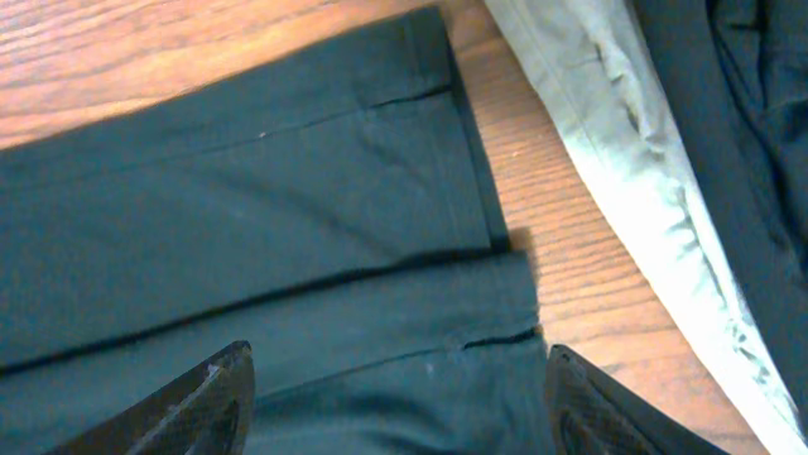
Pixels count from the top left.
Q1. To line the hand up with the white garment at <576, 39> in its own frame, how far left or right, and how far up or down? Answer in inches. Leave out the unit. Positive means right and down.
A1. (3.4, -2.8)

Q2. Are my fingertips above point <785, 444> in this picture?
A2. yes

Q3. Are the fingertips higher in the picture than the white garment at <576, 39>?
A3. no

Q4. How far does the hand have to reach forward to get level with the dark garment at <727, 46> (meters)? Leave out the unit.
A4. 0.125

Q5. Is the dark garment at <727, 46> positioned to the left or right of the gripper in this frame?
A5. right

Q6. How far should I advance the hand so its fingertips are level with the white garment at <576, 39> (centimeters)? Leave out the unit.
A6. 14.9

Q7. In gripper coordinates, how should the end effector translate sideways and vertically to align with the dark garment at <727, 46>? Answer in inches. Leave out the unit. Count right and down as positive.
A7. (5.7, -2.7)

